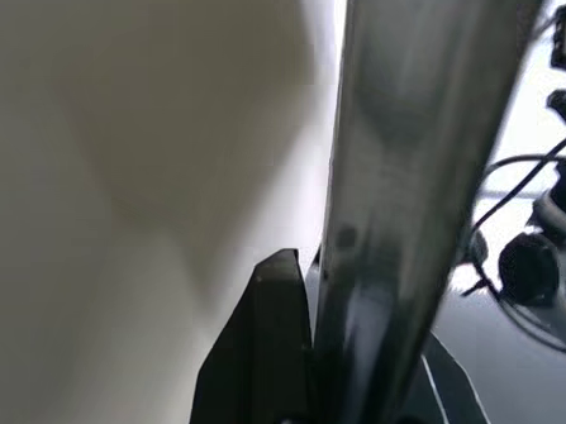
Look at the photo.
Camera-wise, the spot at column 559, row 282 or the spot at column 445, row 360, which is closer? The spot at column 445, row 360
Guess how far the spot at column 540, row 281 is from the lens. Roughly 15.8 inches
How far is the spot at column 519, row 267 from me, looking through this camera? Roughly 16.2 inches
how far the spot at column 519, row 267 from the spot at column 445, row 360 Roughly 15.2 inches
